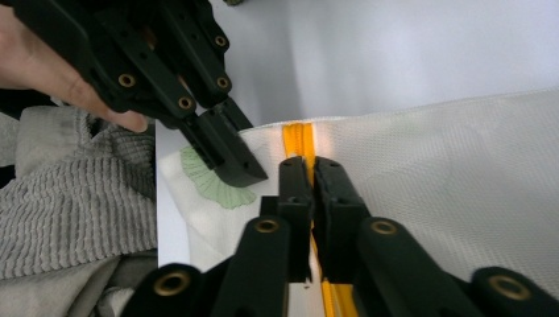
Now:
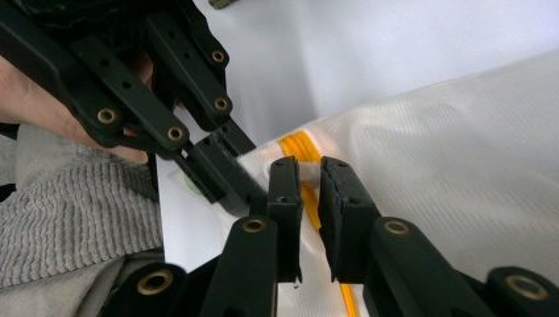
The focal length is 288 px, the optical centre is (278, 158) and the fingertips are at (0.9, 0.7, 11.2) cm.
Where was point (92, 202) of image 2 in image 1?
[91, 199]
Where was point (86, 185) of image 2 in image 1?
[85, 180]
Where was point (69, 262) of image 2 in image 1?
[63, 259]
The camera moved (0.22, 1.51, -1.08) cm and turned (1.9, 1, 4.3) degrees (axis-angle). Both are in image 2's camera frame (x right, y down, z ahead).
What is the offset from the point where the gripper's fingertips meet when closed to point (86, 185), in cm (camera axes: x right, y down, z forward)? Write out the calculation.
Same point in image 1: (85, 180)
Lens distortion: small
Corrected for the turn = (85, 180) rotated by (-1.9, -1, -4.3) degrees = (79, 205)
Shift in y = 205 - 185 = 20 px
Pixels from centre = 205 - 158 = 47 px
Depth = (focal length × move down - pixels from centre × move ahead) / shift = (288 × 1.51 - 47 × (-1.08)) / 20 = (434.88 - (-50.76)) / 20 = 485.64 / 20 = 24.3 cm
Right of the camera ≈ -16.4 cm
Down from the camera ≈ 2.3 cm
From the fingertips = (right, down, depth) - fingertips = (-16.4, 2.3, 24.3) - (0.9, 0.7, 11.2) = (-17.3, 1.6, 13.1) cm
Between the fingers? no
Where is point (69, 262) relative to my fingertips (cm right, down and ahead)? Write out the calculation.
Same point in image 1: (63, 259)
Lens distortion: small
Corrected for the turn = (63, 259) rotated by (-1.9, -1, -4.3) degrees = (61, 288)
Shift in y = 288 - 262 = 26 px
Pixels from centre = 288 - 158 = 130 px
Depth = (focal length × move down - pixels from centre × move ahead) / shift = (288 × 1.51 - 130 × (-1.08)) / 26 = (434.88 - (-140.4)) / 26 = 575.28 / 26 = 22.1 cm
Right of the camera ≈ -16.3 cm
Down from the camera ≈ 8.1 cm
From the fingertips = (right, down, depth) - fingertips = (-16.3, 8.1, 22.1) - (0.9, 0.7, 11.2) = (-17.2, 7.4, 10.9) cm
Between the fingers? no
